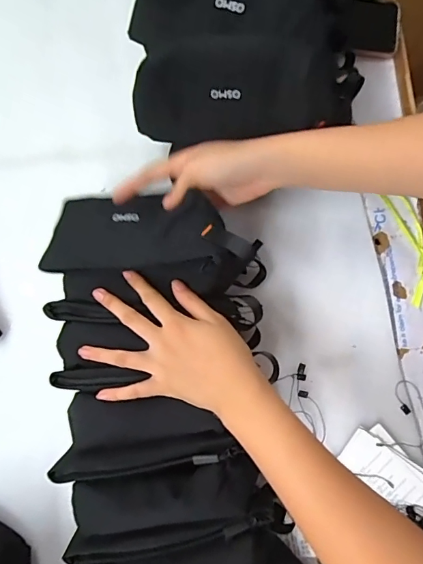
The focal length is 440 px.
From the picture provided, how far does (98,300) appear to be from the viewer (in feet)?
1.425

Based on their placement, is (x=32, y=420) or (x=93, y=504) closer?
(x=93, y=504)

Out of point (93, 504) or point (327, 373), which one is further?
point (327, 373)

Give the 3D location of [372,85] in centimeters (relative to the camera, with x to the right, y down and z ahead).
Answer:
(20.4, -24.9, 56.0)

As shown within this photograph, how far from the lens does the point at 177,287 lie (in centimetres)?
42.7

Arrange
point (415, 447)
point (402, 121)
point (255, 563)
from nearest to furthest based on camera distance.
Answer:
point (402, 121) → point (255, 563) → point (415, 447)

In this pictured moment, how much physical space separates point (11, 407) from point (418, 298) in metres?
0.482

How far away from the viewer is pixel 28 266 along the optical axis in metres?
0.531

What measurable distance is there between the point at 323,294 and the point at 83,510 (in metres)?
0.335

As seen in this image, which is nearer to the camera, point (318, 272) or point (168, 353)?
point (168, 353)

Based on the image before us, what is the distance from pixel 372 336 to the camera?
0.494m

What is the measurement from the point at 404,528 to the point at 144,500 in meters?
0.214

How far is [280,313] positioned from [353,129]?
21.4cm

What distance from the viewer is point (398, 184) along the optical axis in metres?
0.371

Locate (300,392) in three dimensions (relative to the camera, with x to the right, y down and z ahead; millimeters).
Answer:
(98, 122, 487)

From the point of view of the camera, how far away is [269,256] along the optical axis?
1.715ft

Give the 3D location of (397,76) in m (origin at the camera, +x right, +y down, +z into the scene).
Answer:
(0.235, -0.259, 0.557)

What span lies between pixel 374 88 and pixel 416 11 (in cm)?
53.8

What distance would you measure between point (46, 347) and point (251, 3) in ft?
1.377

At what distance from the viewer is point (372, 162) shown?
36.1cm

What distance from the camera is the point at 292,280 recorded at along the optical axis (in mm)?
520

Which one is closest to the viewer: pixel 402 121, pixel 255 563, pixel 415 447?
pixel 402 121

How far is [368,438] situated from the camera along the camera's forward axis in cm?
47.0
